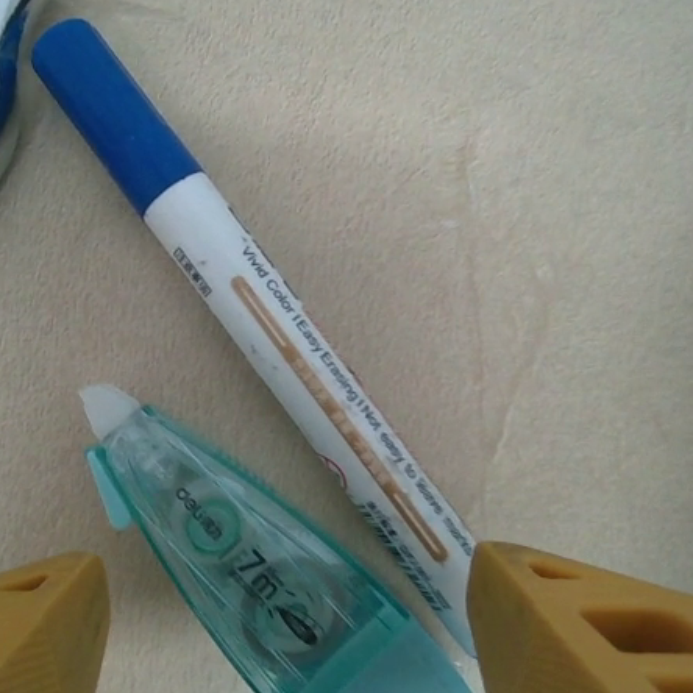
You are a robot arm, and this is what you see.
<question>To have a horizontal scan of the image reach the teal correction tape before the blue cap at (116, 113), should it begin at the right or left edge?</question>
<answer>right</answer>
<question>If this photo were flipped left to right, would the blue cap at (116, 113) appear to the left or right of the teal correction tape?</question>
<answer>right</answer>
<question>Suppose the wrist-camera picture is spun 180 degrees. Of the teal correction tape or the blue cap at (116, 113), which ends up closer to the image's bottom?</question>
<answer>the blue cap</answer>
